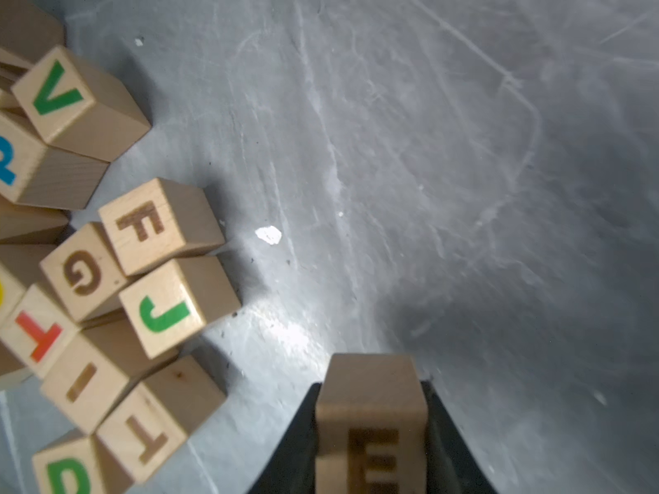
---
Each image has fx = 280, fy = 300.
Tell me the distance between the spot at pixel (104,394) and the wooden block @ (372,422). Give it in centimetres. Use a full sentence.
Measured in 3D, the distance from the spot at pixel (104,394) to the wooden block @ (372,422) is 12.2 cm.

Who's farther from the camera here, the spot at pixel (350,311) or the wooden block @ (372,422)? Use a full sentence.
Between the spot at pixel (350,311) and the wooden block @ (372,422), the object deeper in the scene is the spot at pixel (350,311).

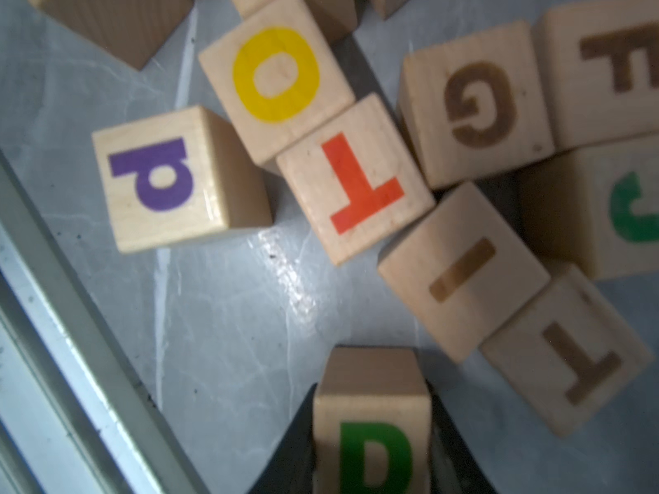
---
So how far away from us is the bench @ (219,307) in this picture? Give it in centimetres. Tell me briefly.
The bench @ (219,307) lies at roughly 10.5 cm from the camera.

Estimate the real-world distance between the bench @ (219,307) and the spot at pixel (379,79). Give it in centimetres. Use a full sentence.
The vector from the bench @ (219,307) to the spot at pixel (379,79) has a length of 9.2 cm.

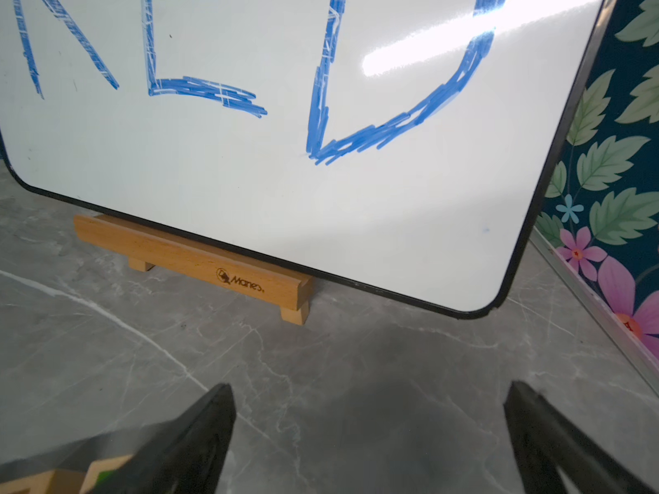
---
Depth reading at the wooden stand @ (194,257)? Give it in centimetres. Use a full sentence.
The wooden stand @ (194,257) has a depth from the camera of 21.3 cm.

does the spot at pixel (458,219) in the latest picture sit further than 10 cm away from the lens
yes

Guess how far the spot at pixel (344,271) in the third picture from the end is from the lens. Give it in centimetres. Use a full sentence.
Seen from the camera, the spot at pixel (344,271) in the third picture from the end lies at a depth of 14.0 cm.

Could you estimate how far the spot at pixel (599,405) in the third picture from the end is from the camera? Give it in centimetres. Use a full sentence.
The spot at pixel (599,405) in the third picture from the end appears at a camera distance of 11.8 cm.

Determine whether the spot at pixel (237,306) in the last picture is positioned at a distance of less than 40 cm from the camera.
yes

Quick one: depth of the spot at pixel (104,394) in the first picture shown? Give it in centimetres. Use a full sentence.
The distance from the camera to the spot at pixel (104,394) in the first picture shown is 13.0 cm.

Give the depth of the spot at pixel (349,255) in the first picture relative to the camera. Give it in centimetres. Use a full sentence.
The camera sees the spot at pixel (349,255) in the first picture at a depth of 14.0 cm.

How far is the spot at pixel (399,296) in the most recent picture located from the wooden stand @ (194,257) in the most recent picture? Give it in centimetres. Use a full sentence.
In the real scene, the spot at pixel (399,296) in the most recent picture and the wooden stand @ (194,257) in the most recent picture are separated by 15.0 cm, point to point.

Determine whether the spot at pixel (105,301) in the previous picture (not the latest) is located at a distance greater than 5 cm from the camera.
yes

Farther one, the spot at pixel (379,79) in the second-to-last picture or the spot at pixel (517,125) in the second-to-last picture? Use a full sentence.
In terms of distance to the camera, between the spot at pixel (379,79) in the second-to-last picture and the spot at pixel (517,125) in the second-to-last picture the larger belongs to the spot at pixel (379,79) in the second-to-last picture.

